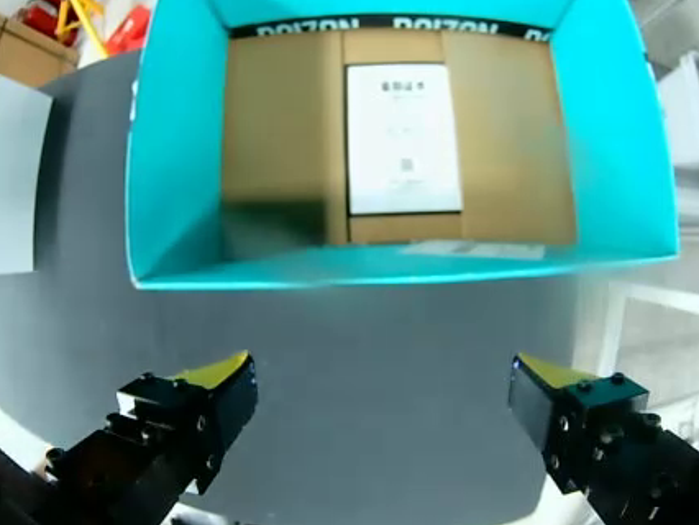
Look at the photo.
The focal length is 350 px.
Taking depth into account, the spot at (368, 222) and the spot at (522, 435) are 31.6 centimetres apart.
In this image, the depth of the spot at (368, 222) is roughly 34.2 centimetres.
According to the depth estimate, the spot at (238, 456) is 38.2 centimetres from the camera.
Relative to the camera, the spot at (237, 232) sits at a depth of 35.2 centimetres.
